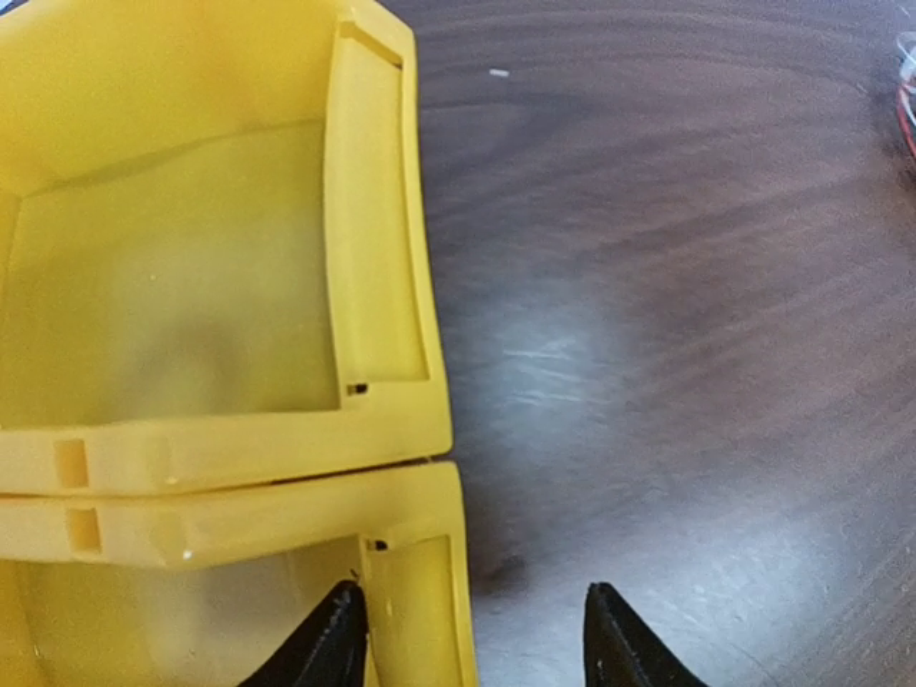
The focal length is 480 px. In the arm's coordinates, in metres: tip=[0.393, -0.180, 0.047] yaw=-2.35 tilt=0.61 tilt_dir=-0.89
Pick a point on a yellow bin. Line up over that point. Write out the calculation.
Yellow bin: at (218, 315)
Spot straight below the gripper: (473, 601)
Offset right in the picture ≈ -0.077 m
Offset up in the picture ≈ 0.072 m
Picture right, in the arm's axes = (cos(yaw), sin(yaw)) = (cos(-2.35), sin(-2.35)) = (-0.703, -0.711)
Picture up, in the arm's axes = (-sin(yaw), cos(yaw)) = (0.711, -0.703)
Move = offset right · picture right + offset up · picture up = -0.077 · (-0.703, -0.711) + 0.072 · (0.711, -0.703) = (0.105, 0.004) m
Goal = tip + move = (0.393, -0.180) + (0.105, 0.004) = (0.498, -0.176) m
Distance to move = √(0.105² + 0.004²) = 0.105 m
Already lined up (within 0.02 m)? 0.105 ≥ 0.02, so no
